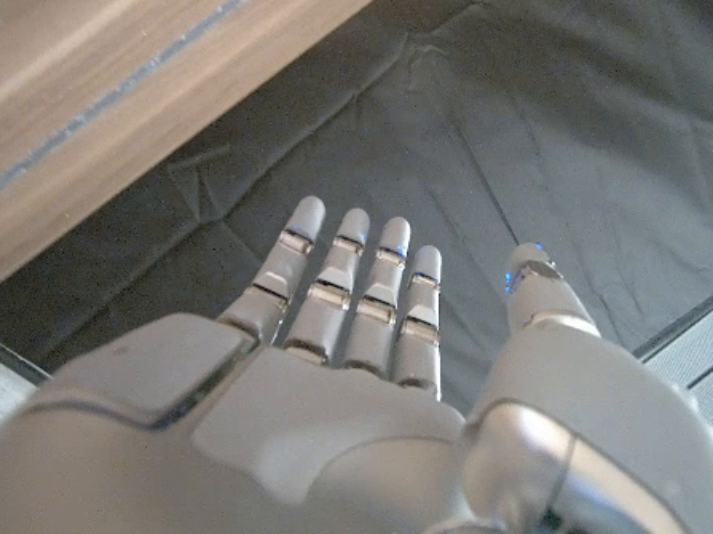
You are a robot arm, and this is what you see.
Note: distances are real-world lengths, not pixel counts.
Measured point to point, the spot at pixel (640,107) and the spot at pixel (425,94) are 0.409 m apart.
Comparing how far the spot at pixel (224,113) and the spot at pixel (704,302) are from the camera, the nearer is the spot at pixel (224,113).
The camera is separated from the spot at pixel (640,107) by 0.605 m.
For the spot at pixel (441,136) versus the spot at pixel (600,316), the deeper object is the spot at pixel (600,316).
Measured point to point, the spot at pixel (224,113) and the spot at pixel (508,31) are 0.460 m apart.
